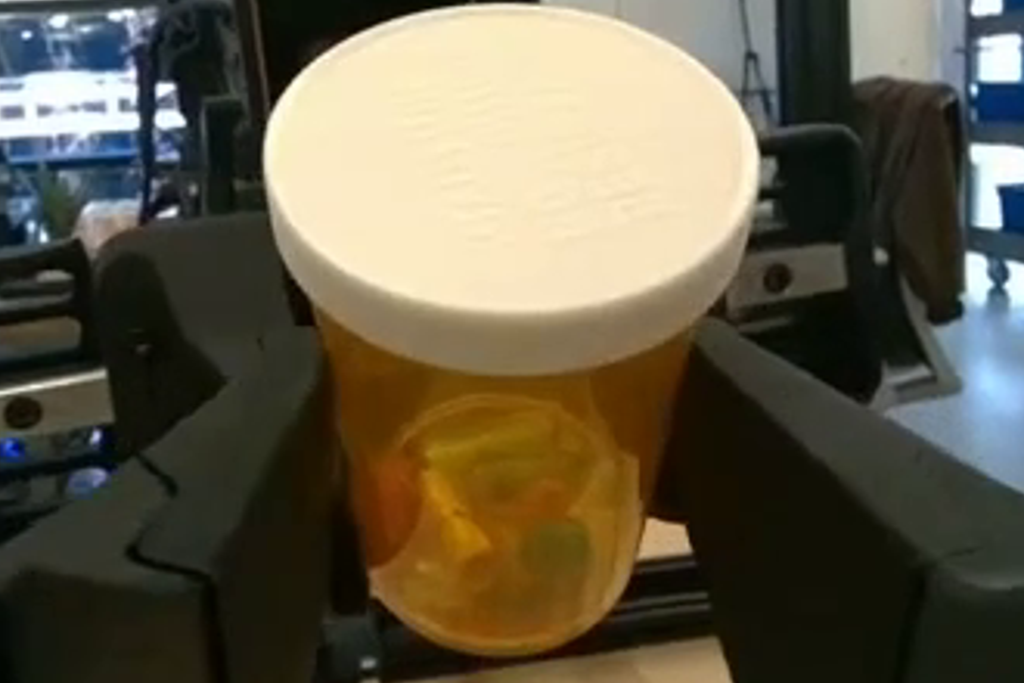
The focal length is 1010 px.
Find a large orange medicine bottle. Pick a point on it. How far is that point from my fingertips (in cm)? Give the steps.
Where the fingertips would meet: pixel (494, 374), depth: about 11.0 cm
Large orange medicine bottle: pixel (510, 156), depth: about 8.4 cm
Ahead = object depth - fingertip depth = 8.4 - 11.0 = -2.6 cm
Right of the fingertips: about -0.1 cm
Down from the fingertips: about -2.3 cm
Distance = sqrt(ahead^2 + right^2 + down^2) = sqrt((-2.6)^2 + (-0.1)^2 + (-2.3)^2) = 3.5 cm
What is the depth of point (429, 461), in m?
0.087
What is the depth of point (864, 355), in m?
0.199
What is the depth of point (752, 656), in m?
0.084
